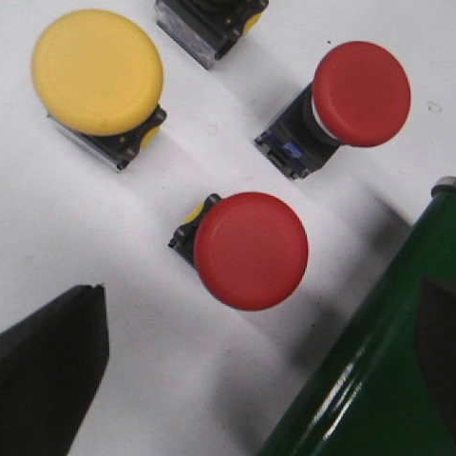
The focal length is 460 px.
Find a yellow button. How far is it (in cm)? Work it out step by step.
Pixel: (97, 69)
Edges: (53, 116), (141, 29)
Size in pixels = √((141 − 53)² + (116 − 29)²) = 124 px
Physical size ≈ 3.9 cm
Depth = focal length × physical size ÷ size in pixels = 460 × 3.9 ÷ 124 = 14.5 cm
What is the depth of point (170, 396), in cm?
21.2
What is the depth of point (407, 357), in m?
0.169
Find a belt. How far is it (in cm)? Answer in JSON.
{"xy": [413, 379], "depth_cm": 16.9}
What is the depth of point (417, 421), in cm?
16.8
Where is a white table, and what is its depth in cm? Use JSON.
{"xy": [13, 247], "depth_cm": 19.9}
